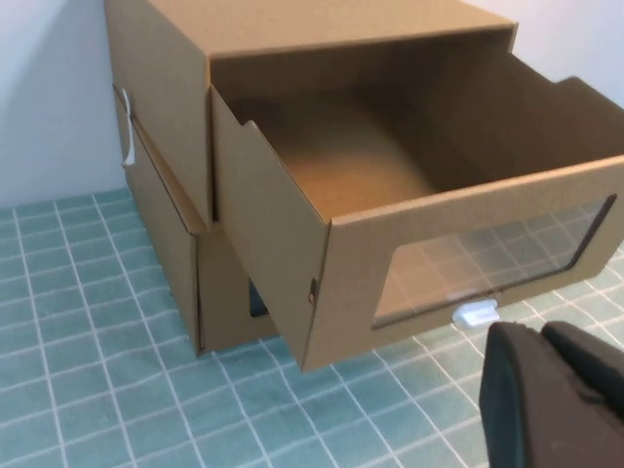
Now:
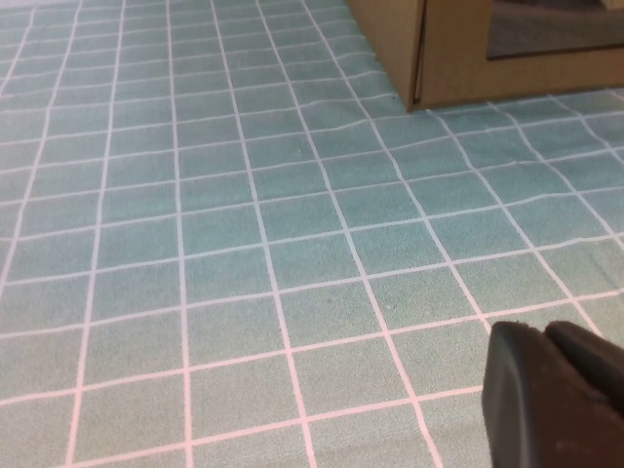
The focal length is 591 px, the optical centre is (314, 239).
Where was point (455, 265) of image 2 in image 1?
out of view
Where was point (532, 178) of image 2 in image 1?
[289, 423]
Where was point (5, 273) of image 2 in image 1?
out of view
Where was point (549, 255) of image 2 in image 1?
out of view
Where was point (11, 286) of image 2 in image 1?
out of view
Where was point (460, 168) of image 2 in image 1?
[237, 418]
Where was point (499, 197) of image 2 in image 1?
[264, 448]
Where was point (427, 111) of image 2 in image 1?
[212, 354]
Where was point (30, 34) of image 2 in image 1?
out of view
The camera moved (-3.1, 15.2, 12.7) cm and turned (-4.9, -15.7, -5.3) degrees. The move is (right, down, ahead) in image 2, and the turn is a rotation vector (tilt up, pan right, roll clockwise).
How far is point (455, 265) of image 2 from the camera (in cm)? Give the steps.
Same point in image 1: out of view, so can't triangulate
Estimated depth ≈ 31.3 cm
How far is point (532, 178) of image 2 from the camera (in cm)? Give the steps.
Same point in image 1: (289, 423)
Lens distortion: small
With the camera's turn undone = (289, 423) rotated by (4.9, 15.7, 5.3) degrees = (437, 377)
Shift in y = 377 - 178 = 199 px
Pixels from centre = 377 - 239 = 138 px
Depth = (focal length × move down - pixels from centre × move ahead) / shift = (591 × 15.2 - 138 × 12.7) / 199 = (8983.2 - 1752.6) / 199 = 7230.6 / 199 = 36.3 cm
